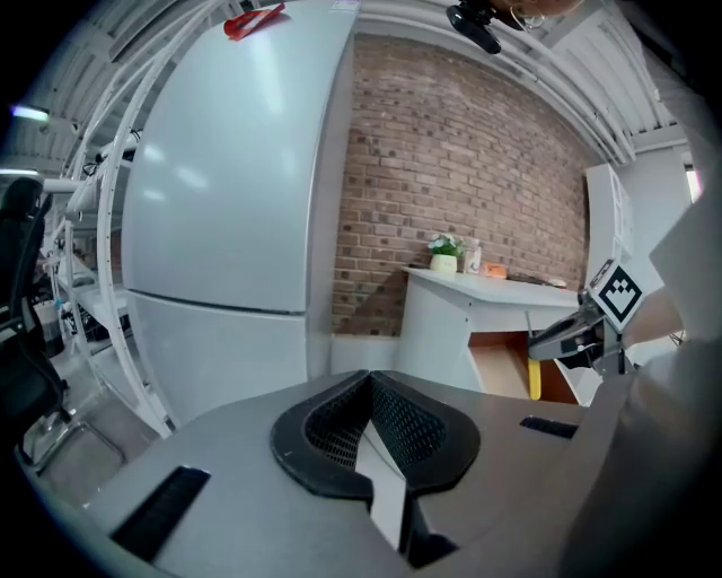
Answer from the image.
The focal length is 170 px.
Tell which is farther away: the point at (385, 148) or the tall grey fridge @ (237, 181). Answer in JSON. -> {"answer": "point at (385, 148)"}
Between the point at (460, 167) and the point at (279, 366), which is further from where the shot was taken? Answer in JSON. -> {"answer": "point at (460, 167)"}
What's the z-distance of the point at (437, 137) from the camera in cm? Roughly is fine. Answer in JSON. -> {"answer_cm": 71}
